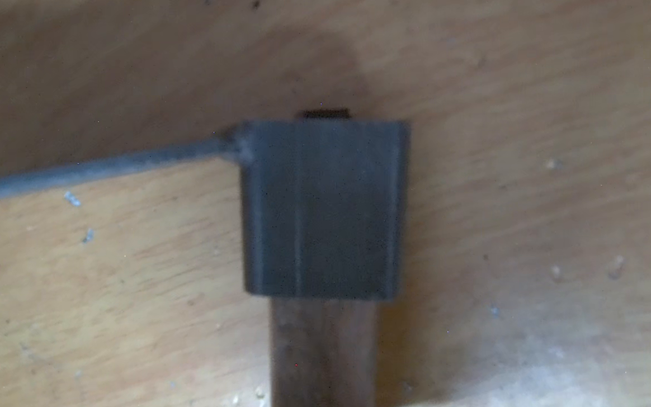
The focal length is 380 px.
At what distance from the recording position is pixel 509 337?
0.090 m

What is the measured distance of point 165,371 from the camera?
10.8cm

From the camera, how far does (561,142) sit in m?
0.083

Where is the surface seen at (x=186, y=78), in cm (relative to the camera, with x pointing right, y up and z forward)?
(-3.5, 2.9, 9.5)

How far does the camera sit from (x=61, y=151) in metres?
0.104

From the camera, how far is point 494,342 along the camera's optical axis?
91 millimetres

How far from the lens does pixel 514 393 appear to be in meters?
0.092

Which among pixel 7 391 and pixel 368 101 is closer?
pixel 368 101

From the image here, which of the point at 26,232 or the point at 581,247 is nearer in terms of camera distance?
the point at 581,247

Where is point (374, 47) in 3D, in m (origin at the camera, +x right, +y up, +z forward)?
(0.011, 0.032, 0.087)

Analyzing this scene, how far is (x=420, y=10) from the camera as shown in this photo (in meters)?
0.085

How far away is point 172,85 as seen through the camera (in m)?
0.096

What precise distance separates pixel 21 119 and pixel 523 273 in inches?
5.45

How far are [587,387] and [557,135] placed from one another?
2.20 inches

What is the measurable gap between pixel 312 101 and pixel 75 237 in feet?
0.260

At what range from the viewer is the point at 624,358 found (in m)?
0.087

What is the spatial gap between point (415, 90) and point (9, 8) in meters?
0.109

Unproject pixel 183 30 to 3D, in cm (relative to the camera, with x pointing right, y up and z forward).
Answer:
(-3.5, 3.9, 9.4)

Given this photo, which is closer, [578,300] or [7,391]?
[578,300]

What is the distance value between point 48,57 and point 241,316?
0.275ft

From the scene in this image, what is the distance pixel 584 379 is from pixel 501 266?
3.2cm
